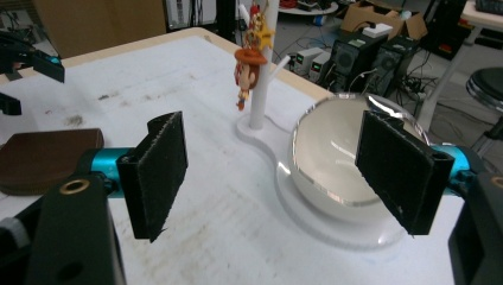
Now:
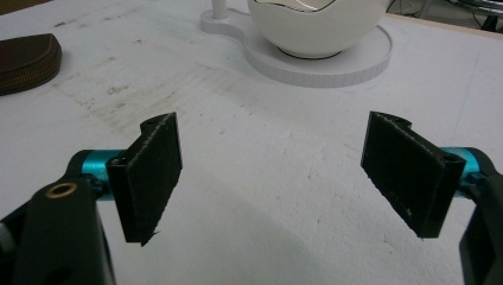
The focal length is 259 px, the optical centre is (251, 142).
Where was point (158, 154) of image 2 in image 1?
on the gripper
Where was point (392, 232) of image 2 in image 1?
out of view
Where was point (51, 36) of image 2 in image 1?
[98, 131]
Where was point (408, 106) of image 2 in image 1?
out of view
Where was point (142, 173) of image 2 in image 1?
on the gripper
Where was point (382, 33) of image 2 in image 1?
hidden
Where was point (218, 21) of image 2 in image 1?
[253, 134]
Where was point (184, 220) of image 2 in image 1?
out of view
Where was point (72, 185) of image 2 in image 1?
on the gripper
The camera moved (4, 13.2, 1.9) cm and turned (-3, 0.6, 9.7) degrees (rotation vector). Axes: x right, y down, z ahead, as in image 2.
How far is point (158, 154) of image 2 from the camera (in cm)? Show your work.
Match in image 1: it moves with the camera, so can't triangulate
Depth by eye ≈ 9.0 cm
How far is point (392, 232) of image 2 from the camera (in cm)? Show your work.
Match in image 1: out of view, so can't triangulate
Depth by eye ≈ 14.8 cm
